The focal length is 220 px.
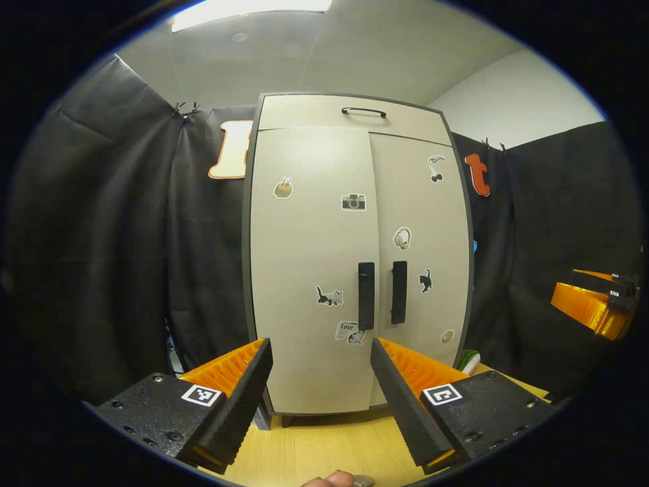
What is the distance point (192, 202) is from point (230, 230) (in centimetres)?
20.0

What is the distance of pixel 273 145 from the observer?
0.401 metres

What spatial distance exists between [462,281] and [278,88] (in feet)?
7.219

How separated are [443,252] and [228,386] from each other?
0.451m

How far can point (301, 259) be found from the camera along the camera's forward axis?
38.5 cm

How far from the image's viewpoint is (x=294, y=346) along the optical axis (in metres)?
0.370

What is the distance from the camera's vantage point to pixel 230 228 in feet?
2.363

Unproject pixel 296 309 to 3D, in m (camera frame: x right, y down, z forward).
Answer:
(-0.051, 0.137, 0.377)

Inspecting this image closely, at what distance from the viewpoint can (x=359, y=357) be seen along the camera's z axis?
0.381 m

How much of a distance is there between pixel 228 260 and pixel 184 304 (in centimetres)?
26.4

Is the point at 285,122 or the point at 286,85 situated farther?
the point at 286,85

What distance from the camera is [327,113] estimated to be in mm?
432

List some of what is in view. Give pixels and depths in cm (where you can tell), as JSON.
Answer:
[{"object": "top drawer handle", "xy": [364, 111], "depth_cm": 43.7}, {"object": "wooden table", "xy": [323, 450]}, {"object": "beige cabinet", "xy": [357, 257], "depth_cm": 39.4}]

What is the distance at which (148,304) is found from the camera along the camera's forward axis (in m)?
0.495

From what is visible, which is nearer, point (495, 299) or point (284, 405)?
point (284, 405)

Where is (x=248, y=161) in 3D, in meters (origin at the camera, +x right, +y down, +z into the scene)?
(-0.159, -0.196, 0.405)

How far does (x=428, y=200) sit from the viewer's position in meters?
0.414

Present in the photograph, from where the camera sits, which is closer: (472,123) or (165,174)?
(165,174)
